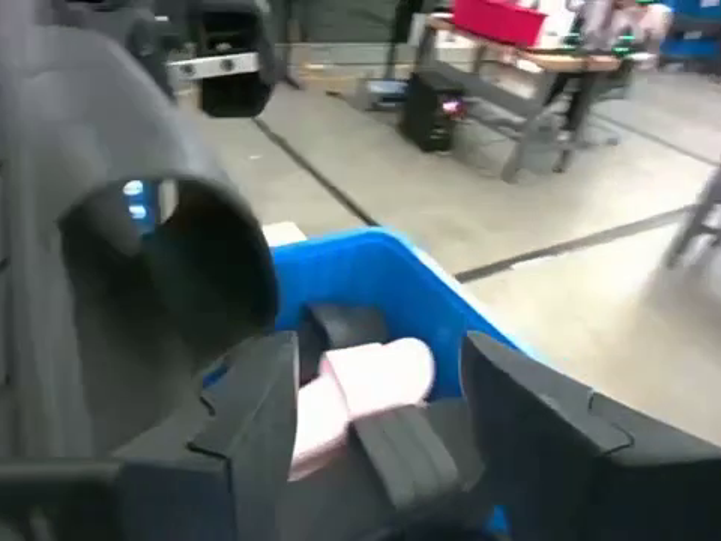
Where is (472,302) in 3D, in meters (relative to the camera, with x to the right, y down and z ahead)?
(0.131, 0.038, 0.581)

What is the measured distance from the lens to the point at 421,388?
0.572m

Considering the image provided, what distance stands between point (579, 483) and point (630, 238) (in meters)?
3.511

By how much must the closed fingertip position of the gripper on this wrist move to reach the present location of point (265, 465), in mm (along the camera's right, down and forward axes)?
(-21, 11, -38)

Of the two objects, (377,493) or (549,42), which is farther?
(549,42)

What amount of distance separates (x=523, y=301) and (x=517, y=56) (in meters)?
1.990

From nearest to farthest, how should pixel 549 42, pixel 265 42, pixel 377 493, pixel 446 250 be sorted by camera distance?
pixel 265 42
pixel 377 493
pixel 446 250
pixel 549 42

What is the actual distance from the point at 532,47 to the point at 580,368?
2.492 meters

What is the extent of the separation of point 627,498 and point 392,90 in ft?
16.190

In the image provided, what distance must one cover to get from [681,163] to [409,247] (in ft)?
15.525

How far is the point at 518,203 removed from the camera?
3367mm

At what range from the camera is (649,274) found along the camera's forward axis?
2814 millimetres

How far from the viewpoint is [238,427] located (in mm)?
64

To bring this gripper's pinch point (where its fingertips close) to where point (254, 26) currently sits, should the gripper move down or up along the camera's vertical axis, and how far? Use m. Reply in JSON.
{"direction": "up", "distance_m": 0.147}

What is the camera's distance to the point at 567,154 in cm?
393.0

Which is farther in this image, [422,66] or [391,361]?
[422,66]

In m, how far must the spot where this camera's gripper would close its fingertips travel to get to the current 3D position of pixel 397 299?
0.580

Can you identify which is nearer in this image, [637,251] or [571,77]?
[637,251]

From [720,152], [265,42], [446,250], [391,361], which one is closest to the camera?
[265,42]

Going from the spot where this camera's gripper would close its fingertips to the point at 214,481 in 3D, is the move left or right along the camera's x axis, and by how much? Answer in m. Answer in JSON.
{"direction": "left", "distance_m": 0.022}

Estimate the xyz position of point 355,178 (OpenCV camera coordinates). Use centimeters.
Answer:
(-4.0, -63.6, 338.1)

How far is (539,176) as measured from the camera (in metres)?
3.784

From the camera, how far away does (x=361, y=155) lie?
371.6 cm

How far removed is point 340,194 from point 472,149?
1435 mm

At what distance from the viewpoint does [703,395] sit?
2073 mm

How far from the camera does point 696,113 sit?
5571 mm

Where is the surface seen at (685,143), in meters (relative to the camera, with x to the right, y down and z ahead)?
(3.177, -1.241, 4.851)
